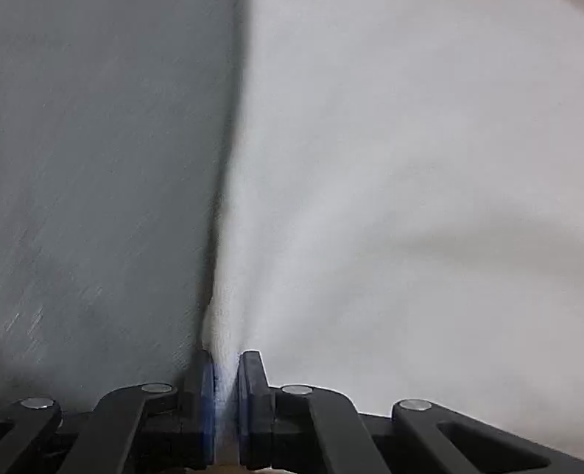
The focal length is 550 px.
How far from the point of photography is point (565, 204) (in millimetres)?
272

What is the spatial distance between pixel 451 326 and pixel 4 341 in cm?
18.0

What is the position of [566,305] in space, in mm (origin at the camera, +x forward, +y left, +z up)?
(256, -142, -35)

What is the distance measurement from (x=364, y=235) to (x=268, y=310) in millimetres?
54

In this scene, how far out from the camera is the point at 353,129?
0.785ft

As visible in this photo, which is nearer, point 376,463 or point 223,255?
point 376,463

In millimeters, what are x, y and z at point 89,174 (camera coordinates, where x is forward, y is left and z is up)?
(205, 79, 25)

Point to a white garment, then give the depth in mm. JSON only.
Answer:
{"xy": [465, 151], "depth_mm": 252}

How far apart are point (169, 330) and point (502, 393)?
14.6 centimetres

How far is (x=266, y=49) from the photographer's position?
0.245 m

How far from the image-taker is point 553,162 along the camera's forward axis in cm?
28.0

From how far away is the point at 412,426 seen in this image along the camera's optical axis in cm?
9.8

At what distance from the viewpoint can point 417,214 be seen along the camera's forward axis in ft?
0.775

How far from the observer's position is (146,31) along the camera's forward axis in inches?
9.17

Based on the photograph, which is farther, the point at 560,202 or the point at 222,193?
the point at 560,202

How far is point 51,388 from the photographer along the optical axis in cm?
17.8

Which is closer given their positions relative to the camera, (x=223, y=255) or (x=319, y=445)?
(x=319, y=445)

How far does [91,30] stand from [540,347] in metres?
0.256
